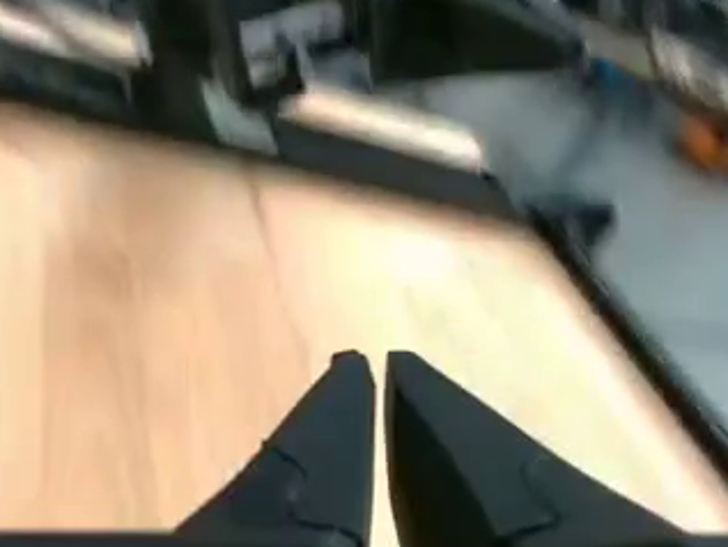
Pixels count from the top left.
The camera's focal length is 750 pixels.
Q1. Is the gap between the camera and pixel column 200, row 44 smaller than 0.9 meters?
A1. yes

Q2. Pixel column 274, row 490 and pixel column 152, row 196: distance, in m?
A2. 0.424 meters

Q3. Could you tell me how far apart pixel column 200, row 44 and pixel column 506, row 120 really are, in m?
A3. 3.438 meters

